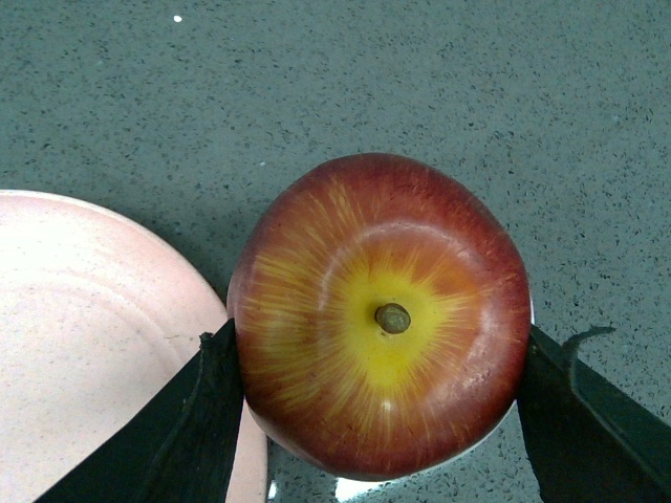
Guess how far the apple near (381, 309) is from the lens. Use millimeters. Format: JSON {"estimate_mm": 85}
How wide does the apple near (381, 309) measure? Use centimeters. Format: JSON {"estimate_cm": 6.4}
